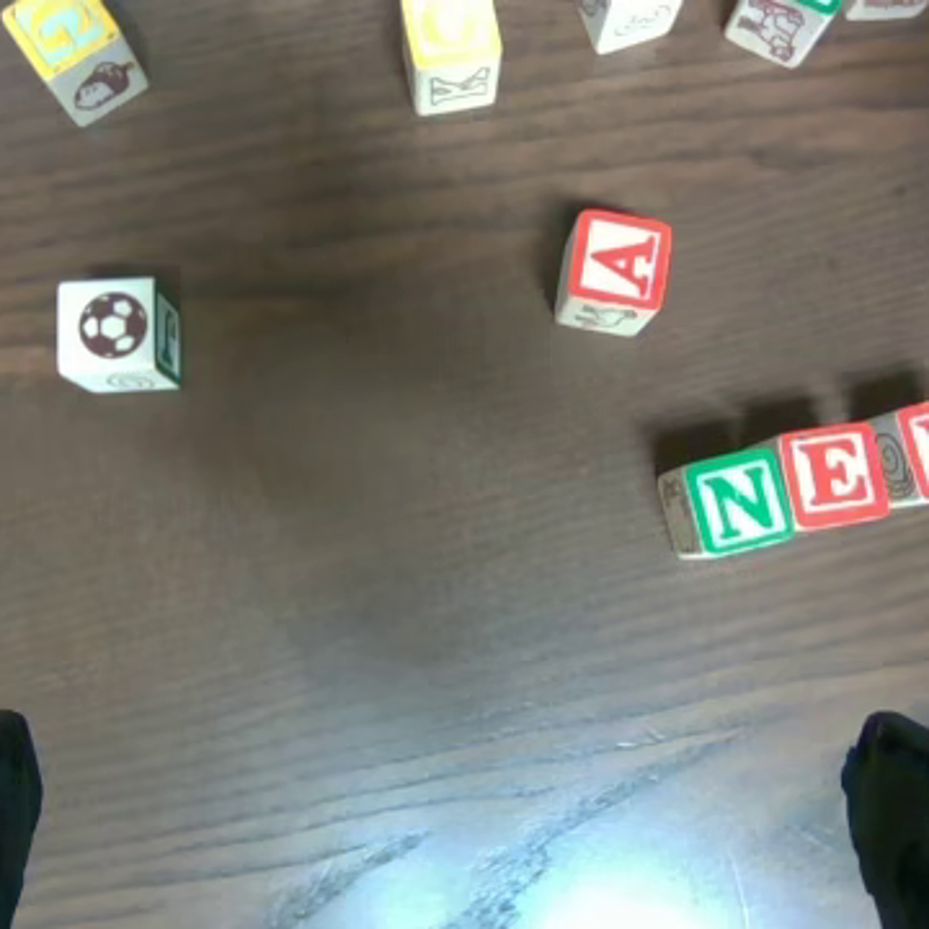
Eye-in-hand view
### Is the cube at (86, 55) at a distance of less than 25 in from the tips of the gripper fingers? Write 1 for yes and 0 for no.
1

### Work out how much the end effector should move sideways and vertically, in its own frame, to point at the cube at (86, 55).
4.4 in to the left, then 2.9 in up

